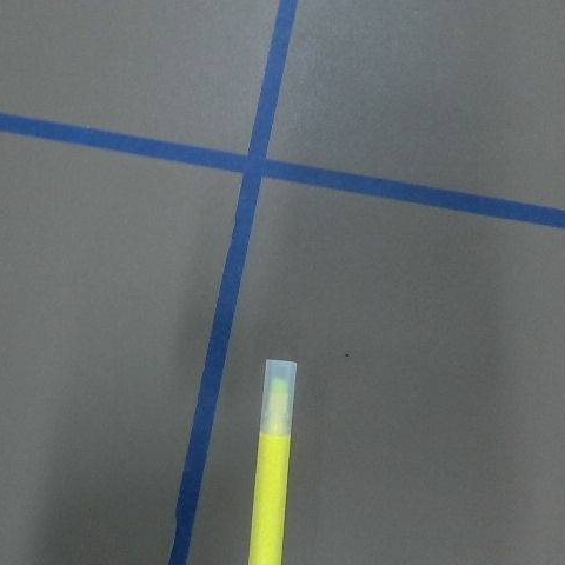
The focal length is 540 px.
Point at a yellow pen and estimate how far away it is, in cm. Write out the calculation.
Position in the image: (271, 487)
Opposite edges: (257, 461), (287, 464)
Apparent size = √((287 - 257)² + (464 - 461)²) = 30 px
Real size ≈ 1.5 cm
Distance = focal length · real size / apparent size = 540 · 1.5 / 30 = 27.0 cm
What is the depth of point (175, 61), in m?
0.30
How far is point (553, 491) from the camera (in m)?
0.27
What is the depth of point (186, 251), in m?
0.29
